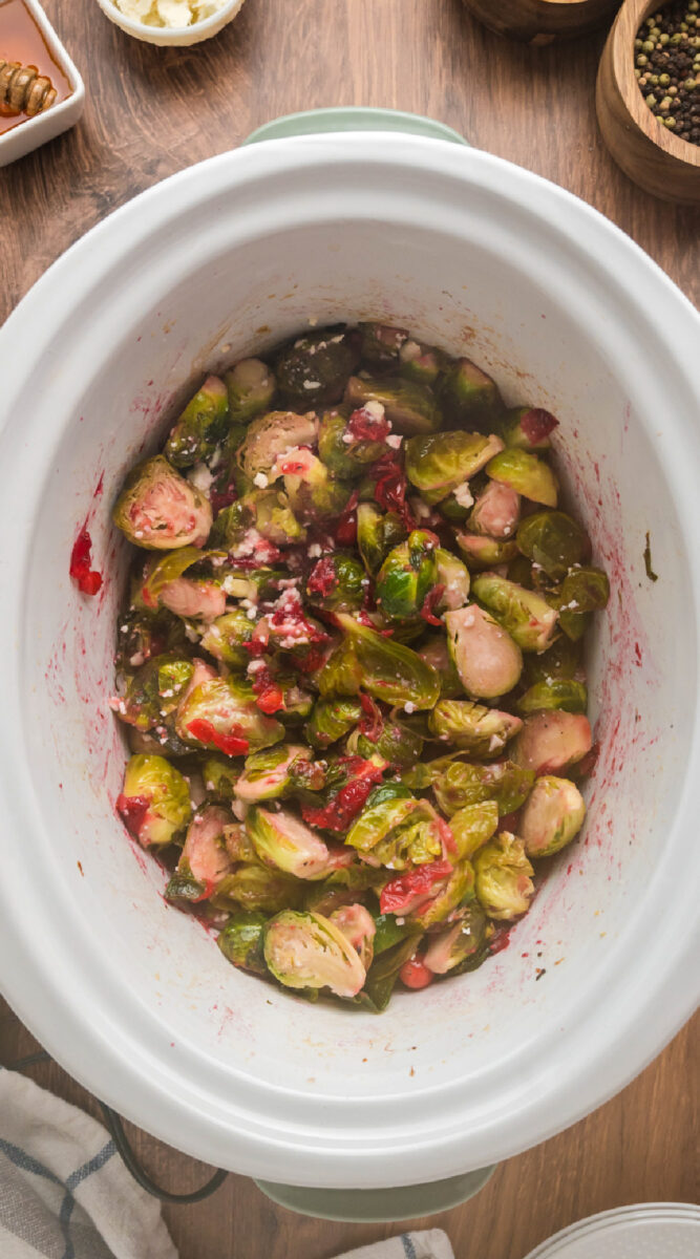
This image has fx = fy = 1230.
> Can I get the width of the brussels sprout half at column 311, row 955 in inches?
Looks like 1.1 in.
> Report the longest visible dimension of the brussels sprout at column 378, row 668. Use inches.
Roughly 1.7 in.
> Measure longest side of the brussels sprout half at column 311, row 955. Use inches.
Probably 1.6 in.
